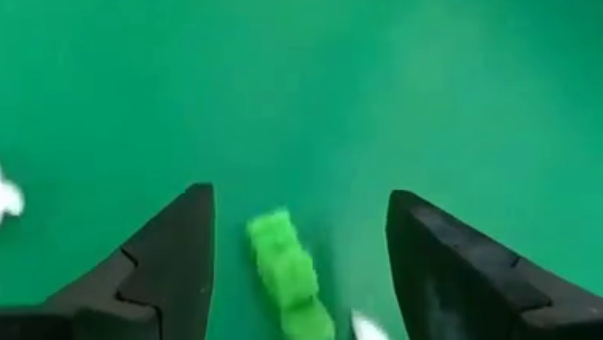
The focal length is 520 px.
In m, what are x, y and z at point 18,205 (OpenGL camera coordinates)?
(-0.077, -0.010, -0.136)

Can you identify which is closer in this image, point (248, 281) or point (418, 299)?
point (418, 299)

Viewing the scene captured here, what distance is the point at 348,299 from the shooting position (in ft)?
0.487

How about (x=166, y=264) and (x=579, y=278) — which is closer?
(x=166, y=264)

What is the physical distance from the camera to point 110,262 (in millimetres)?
71

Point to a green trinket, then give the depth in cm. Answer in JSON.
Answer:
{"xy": [287, 280], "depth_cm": 13.9}

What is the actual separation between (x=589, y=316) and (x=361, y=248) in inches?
3.50

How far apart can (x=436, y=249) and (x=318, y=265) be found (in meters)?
0.065

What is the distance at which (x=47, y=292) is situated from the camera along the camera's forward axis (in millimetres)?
135

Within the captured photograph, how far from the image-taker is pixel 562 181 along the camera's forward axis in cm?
17.3

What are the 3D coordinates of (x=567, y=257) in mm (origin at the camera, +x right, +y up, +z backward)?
(78, -26, -165)

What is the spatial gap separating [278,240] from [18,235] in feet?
0.234

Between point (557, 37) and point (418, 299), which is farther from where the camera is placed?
point (557, 37)

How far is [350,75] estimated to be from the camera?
17.2 cm

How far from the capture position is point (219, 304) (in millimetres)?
143

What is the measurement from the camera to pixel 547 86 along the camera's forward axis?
18.3 centimetres

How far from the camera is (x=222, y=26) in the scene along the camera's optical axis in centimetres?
16.9

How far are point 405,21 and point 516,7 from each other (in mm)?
43
